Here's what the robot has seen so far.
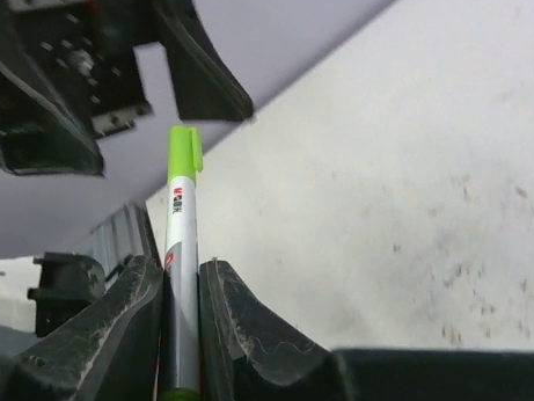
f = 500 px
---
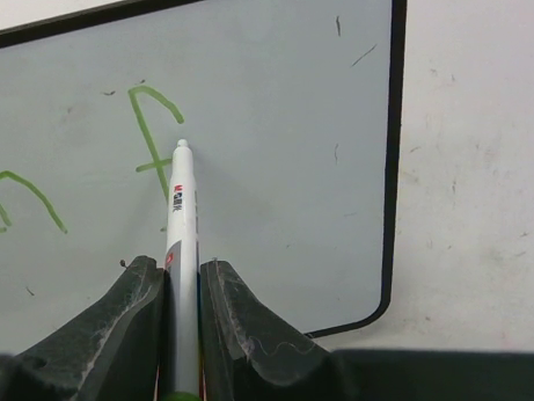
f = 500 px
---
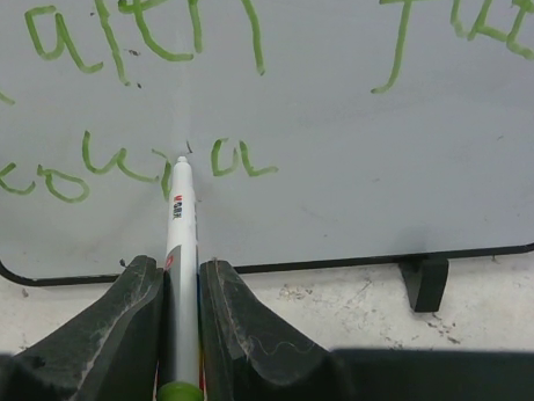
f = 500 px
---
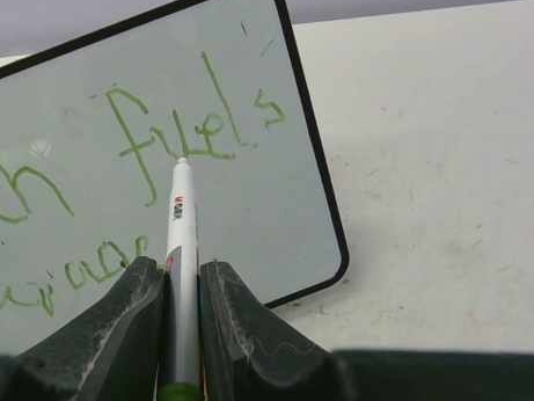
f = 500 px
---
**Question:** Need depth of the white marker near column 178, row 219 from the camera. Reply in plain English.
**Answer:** Looking through the camera, the white marker near column 178, row 219 is about 16.5 centimeters away.

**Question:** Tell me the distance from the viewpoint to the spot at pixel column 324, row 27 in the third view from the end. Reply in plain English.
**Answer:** The spot at pixel column 324, row 27 in the third view from the end has a depth from the camera of 19.3 centimeters.

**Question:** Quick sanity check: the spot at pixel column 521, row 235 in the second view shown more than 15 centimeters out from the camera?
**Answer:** Yes.

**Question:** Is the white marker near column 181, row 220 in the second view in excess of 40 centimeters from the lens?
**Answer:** No.

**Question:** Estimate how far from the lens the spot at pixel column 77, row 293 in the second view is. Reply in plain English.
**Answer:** Along the camera's viewing axis, the spot at pixel column 77, row 293 in the second view is 24.4 centimeters out.

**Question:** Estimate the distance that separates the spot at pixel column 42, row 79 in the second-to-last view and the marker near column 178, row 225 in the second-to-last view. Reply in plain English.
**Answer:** Straight-line distance, the spot at pixel column 42, row 79 in the second-to-last view to the marker near column 178, row 225 in the second-to-last view: 8.4 centimeters.

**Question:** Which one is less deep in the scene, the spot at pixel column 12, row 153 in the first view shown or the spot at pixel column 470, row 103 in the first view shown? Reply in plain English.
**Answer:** Of the spot at pixel column 12, row 153 in the first view shown and the spot at pixel column 470, row 103 in the first view shown, nearest the camera position is the spot at pixel column 12, row 153 in the first view shown.

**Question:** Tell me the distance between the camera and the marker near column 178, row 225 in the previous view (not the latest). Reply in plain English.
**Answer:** The z-distance from the camera to the marker near column 178, row 225 in the previous view (not the latest) is 15.8 centimeters.

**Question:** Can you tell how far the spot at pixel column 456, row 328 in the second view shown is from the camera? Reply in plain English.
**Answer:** Relative to the camera, the spot at pixel column 456, row 328 in the second view shown sits at a depth of 33.3 centimeters.

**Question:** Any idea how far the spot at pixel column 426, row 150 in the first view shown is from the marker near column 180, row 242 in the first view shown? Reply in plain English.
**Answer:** The estimated distance from the marker near column 180, row 242 in the first view shown to the spot at pixel column 426, row 150 in the first view shown is 43.6 centimeters.

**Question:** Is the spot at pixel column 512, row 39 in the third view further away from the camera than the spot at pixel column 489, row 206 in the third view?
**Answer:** No.

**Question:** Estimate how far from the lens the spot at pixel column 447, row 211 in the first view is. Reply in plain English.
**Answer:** The z-distance from the camera to the spot at pixel column 447, row 211 in the first view is 48.1 centimeters.

